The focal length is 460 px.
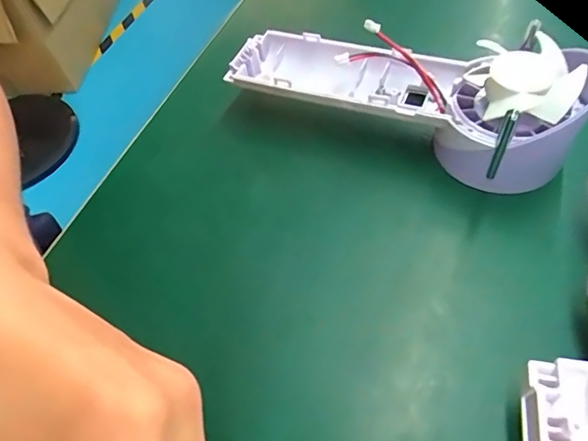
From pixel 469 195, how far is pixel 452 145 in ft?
0.096

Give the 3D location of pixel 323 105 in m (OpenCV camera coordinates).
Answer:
(0.015, -0.059, 0.233)

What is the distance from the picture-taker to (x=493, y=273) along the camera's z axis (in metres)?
0.209

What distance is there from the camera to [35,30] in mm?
1199

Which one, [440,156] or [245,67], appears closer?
[440,156]

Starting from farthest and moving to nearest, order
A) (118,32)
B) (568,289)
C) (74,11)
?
(118,32) > (74,11) > (568,289)

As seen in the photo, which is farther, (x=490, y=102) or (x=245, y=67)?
(x=245, y=67)

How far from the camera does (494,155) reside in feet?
0.654

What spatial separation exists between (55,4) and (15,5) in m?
0.209

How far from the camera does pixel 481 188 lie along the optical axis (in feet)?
0.720

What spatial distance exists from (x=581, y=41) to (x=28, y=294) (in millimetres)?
249

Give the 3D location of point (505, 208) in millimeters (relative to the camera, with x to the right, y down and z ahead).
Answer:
(103, -6, 219)

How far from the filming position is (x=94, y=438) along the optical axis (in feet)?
0.353

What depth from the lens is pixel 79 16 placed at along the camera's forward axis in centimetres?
139.9

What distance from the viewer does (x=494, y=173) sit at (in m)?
0.208

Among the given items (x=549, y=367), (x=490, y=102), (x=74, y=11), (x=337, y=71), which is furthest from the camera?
(x=74, y=11)

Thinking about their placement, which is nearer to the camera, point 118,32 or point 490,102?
point 490,102

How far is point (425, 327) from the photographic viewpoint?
0.612ft

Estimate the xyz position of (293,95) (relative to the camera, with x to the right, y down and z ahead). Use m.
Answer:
(0.000, -0.064, 0.235)

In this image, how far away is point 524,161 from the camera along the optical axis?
0.652 feet

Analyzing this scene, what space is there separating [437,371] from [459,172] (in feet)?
0.315

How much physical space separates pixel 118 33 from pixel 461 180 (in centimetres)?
166.0

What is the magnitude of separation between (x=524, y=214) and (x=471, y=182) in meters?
0.029
